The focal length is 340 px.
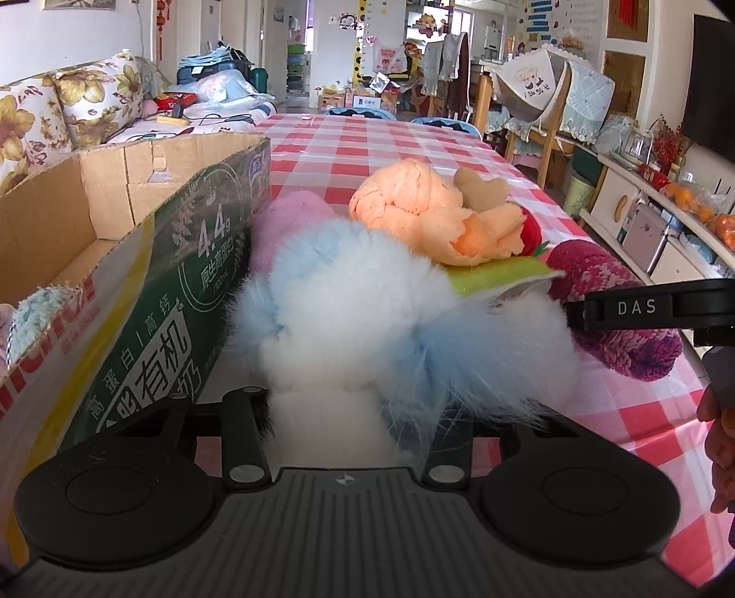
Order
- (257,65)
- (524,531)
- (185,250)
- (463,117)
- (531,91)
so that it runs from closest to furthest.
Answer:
(524,531) → (185,250) → (531,91) → (463,117) → (257,65)

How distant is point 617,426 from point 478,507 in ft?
0.632

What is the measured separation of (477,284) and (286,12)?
528.6 centimetres

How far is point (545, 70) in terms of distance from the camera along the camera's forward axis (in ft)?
4.222

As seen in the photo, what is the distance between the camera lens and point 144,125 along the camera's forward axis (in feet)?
3.770

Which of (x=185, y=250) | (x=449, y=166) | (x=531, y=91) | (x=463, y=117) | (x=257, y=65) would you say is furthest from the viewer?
(x=257, y=65)

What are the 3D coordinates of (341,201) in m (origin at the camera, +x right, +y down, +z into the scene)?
(-0.009, -0.103, 0.385)

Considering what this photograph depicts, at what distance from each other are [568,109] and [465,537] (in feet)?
6.452

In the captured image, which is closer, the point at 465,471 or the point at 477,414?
the point at 465,471

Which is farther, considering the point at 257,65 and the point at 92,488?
the point at 257,65

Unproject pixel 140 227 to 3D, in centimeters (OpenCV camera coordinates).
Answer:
(-6.9, -2.1, 9.8)

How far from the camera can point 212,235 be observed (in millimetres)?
159

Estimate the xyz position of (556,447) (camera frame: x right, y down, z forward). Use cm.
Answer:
(4.7, 3.5, 6.1)

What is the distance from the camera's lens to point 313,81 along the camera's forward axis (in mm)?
3629

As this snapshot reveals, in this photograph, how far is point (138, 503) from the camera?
4.5 centimetres

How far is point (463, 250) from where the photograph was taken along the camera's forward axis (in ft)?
0.626

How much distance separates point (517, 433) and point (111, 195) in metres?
0.344

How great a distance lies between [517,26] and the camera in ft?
7.349

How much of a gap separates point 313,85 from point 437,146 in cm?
378.4

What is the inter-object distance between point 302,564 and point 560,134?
210.3 centimetres

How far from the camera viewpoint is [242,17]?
281.4cm

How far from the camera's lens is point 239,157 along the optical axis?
0.570ft

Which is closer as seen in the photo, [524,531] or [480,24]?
[524,531]
